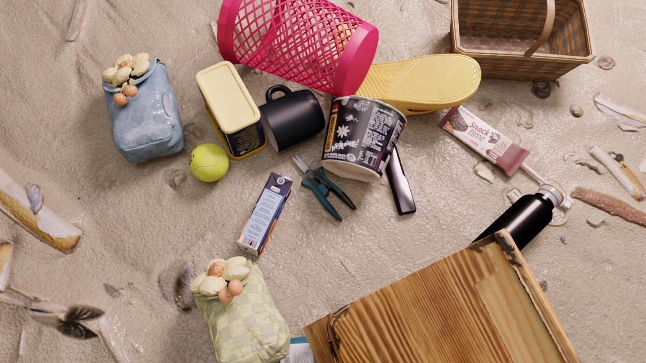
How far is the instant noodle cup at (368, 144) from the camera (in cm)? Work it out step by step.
Edges: (371, 98), (355, 179)
Physical span ≈ 13.8 cm
Span in the image = √((371 - 355)² + (179 - 98)²) = 83 px
Focal length ≈ 460 px
Distance = focal length · physical span / span in the image = 460 · 13.8 / 83 = 76.5 cm
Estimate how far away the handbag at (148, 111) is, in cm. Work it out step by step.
Edges: (150, 59), (175, 153)
Physical span ≈ 16.7 cm
Span in the image = √((175 - 150)² + (153 - 59)²) = 97 px
Distance = focal length · physical span / span in the image = 460 · 16.7 / 97 = 79.2 cm
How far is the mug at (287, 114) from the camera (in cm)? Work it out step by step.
Edges: (276, 85), (301, 142)
Physical span ≈ 11.0 cm
Span in the image = √((301 - 276)² + (142 - 85)²) = 62 px
Distance = focal length · physical span / span in the image = 460 · 11.0 / 62 = 81.6 cm
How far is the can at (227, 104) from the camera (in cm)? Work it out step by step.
Edges: (209, 66), (254, 153)
Physical span ≈ 16.8 cm
Span in the image = √((254 - 209)² + (153 - 66)²) = 98 px
Distance = focal length · physical span / span in the image = 460 · 16.8 / 98 = 78.9 cm
